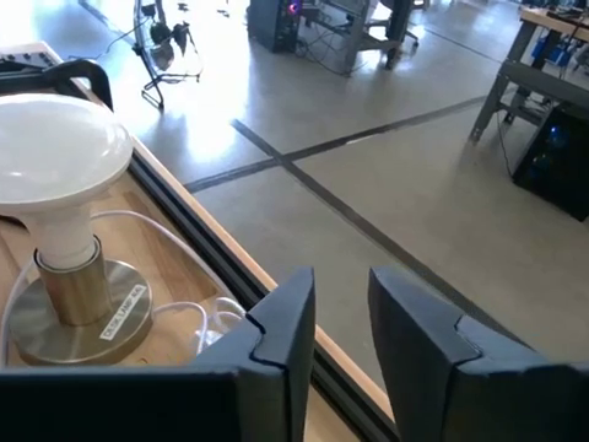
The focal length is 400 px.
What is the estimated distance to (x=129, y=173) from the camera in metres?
0.471

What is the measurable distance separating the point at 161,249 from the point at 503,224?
201.1 centimetres

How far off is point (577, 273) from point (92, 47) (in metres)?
3.290

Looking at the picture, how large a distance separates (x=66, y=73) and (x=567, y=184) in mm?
2390

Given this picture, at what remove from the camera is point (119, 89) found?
7.995 ft

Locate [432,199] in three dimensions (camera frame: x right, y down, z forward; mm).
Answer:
(724, -113, 2063)

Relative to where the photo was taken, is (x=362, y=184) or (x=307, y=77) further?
(x=307, y=77)

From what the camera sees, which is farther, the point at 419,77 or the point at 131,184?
the point at 419,77

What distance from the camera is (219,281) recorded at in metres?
0.365

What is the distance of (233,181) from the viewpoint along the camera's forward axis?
190.8 centimetres

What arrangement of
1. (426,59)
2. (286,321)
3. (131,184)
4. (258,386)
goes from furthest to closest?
(426,59) > (131,184) > (286,321) > (258,386)

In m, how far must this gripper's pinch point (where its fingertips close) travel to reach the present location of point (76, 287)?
0.234

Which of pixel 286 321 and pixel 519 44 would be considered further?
pixel 519 44

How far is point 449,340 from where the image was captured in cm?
6.4

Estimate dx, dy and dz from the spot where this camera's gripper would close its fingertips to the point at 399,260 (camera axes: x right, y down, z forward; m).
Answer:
(0.427, 0.150, 1.558)

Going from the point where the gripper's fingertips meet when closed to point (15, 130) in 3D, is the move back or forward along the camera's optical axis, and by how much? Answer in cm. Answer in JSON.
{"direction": "forward", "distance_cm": 10.0}

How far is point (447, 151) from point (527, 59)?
3.306 feet

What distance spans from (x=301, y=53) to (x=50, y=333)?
3490mm

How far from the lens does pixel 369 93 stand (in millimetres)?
3010

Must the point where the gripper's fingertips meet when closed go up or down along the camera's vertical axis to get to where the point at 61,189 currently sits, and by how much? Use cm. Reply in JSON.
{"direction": "up", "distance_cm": 3.3}

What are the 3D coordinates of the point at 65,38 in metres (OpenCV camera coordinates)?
(-1.636, -1.305, 2.897)

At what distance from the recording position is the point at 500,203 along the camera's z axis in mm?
2138

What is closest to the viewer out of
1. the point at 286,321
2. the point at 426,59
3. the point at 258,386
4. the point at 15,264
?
the point at 258,386

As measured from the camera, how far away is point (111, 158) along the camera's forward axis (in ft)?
0.710

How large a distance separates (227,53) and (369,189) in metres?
1.868

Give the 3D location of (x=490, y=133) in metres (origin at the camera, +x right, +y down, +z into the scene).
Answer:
(1.420, -0.636, 2.823)

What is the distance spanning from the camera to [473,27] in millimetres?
4880
